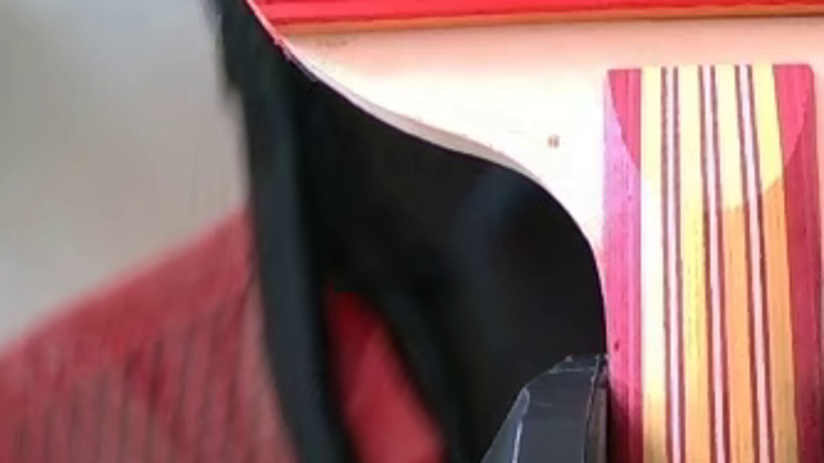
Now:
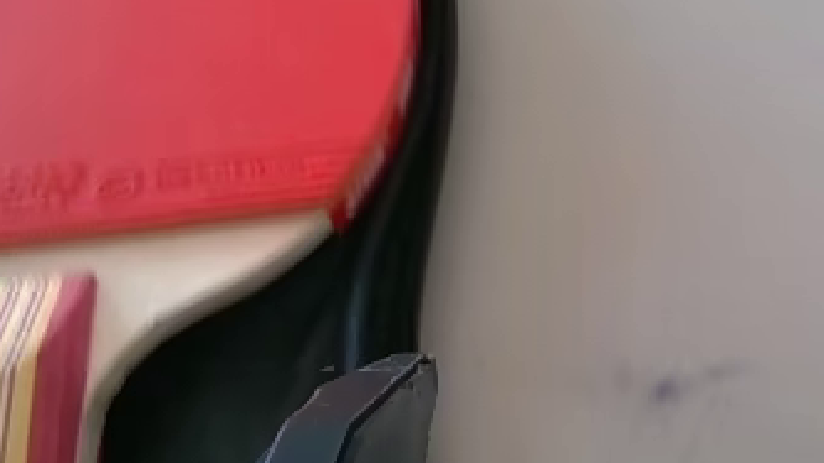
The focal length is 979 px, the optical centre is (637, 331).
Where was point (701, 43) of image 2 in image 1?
out of view
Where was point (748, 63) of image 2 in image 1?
out of view
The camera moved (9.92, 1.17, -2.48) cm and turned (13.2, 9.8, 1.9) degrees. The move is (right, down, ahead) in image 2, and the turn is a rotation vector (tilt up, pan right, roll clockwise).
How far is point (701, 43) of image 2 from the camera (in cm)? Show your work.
Match in image 1: out of view, so can't triangulate
Estimated depth: about 23.5 cm
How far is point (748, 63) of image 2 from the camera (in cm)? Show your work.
Match in image 1: out of view, so can't triangulate
Estimated depth: about 23.3 cm
